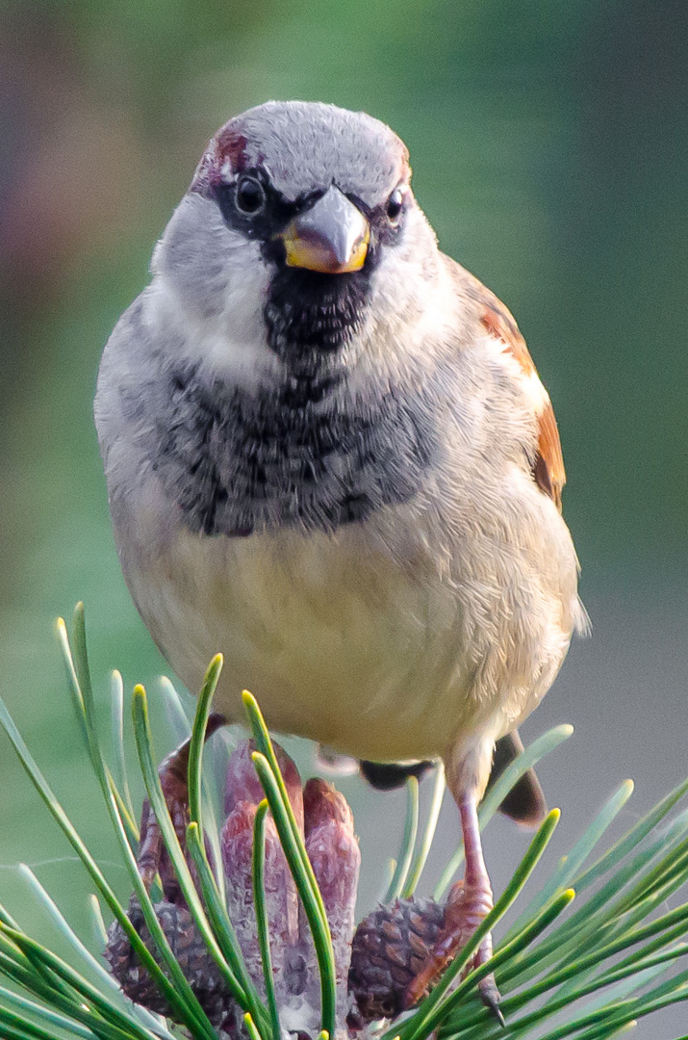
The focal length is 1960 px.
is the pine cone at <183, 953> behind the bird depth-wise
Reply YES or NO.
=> NO
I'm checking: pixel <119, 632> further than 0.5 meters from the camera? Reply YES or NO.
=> NO
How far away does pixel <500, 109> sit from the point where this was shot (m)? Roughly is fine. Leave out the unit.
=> 0.29
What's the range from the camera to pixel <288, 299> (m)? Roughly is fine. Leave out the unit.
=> 0.27
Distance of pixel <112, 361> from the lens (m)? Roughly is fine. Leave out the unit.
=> 0.29
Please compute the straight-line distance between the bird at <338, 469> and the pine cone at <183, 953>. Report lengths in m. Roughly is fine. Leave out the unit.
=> 0.08
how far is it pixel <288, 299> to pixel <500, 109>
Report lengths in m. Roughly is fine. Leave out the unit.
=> 0.05
